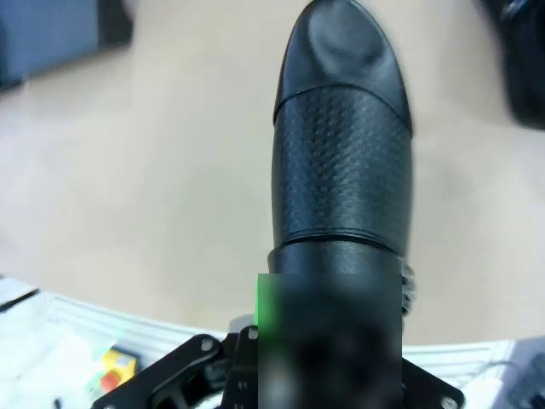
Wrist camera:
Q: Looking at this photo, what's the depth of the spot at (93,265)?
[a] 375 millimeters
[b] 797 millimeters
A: a
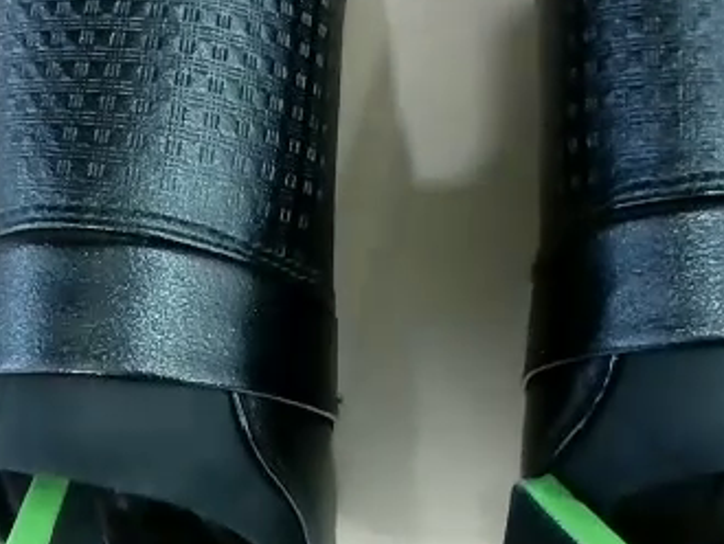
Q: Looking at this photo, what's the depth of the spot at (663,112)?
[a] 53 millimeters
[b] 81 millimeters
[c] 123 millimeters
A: c
